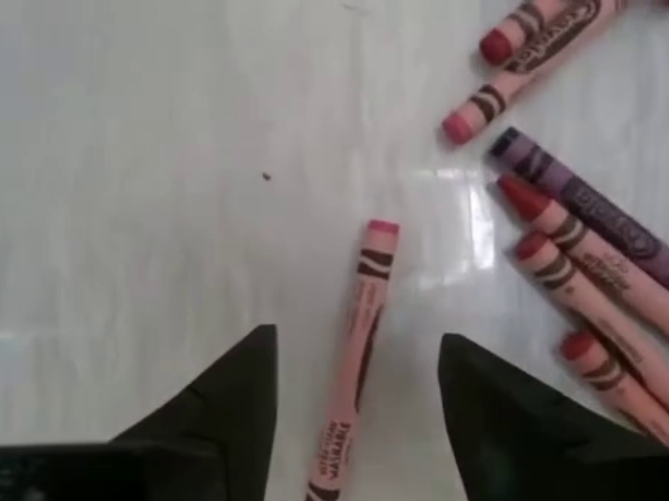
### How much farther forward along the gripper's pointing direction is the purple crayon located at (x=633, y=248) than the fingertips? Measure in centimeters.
1.9

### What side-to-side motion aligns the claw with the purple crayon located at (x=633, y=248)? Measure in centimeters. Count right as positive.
7.0

